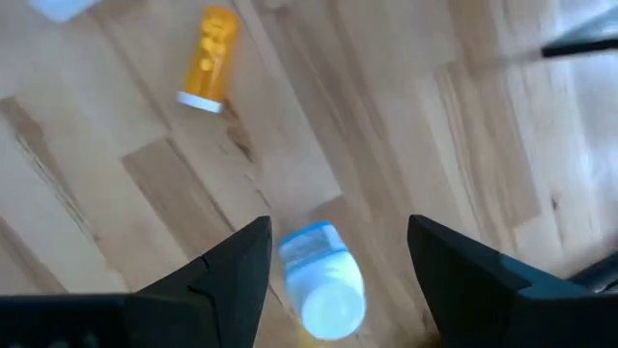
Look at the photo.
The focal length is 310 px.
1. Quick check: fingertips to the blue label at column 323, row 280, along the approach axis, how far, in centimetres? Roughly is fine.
5 cm
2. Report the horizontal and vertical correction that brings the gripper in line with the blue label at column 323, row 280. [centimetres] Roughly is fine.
1 cm left / 6 cm down
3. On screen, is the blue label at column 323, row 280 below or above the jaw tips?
below
